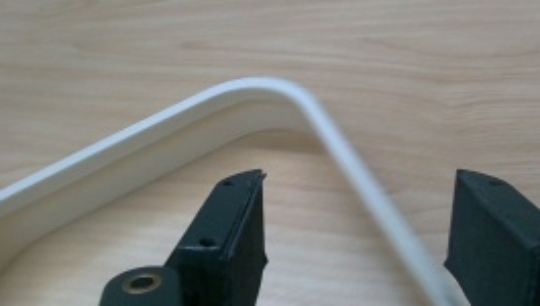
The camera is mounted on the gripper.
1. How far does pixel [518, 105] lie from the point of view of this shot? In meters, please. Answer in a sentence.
The estimated depth of pixel [518, 105] from the camera is 0.180 m.
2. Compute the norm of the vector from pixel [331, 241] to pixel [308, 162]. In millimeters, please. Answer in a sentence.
Measured point to point, pixel [331, 241] and pixel [308, 162] are 42 mm apart.
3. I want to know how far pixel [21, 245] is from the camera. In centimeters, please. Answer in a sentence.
Pixel [21, 245] has a depth from the camera of 21.4 cm.
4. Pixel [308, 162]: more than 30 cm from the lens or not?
nope
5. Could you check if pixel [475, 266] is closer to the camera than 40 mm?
nope
